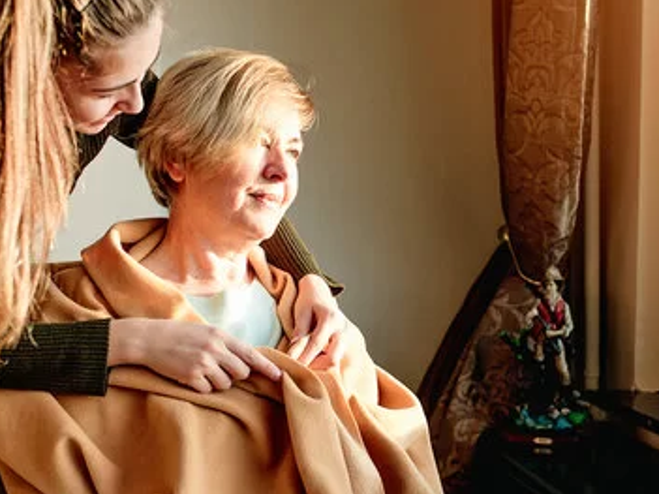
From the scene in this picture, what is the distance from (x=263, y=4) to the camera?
118 inches

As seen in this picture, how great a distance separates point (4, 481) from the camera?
3.99ft

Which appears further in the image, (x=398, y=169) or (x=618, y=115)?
(x=398, y=169)

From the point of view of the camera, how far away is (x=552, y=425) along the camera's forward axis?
208 centimetres

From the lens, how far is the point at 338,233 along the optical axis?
2.99 m

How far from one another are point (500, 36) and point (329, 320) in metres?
1.27

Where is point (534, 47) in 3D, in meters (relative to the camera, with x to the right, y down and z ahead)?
(0.46, -0.45, 2.15)

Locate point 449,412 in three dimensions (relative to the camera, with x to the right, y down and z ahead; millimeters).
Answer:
(303, 417, 2387)

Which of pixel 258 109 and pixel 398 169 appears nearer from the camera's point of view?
pixel 258 109

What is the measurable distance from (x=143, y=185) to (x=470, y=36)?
1.09 m

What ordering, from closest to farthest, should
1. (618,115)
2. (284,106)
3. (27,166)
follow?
(27,166), (284,106), (618,115)

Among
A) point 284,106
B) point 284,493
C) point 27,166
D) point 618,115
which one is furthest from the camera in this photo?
point 618,115

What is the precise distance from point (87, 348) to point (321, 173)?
6.01ft

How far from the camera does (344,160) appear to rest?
299cm

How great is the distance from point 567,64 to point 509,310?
66 centimetres

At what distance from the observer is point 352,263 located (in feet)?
9.80

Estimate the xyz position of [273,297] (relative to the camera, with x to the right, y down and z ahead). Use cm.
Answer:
(-9, 8, 149)

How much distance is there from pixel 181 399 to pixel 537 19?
4.36 feet

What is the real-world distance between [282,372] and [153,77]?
1.76ft

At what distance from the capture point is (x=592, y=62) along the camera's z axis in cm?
215

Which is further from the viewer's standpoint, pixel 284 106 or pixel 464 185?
pixel 464 185

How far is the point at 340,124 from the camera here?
2.99 meters

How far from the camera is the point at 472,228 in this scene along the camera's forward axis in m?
2.93
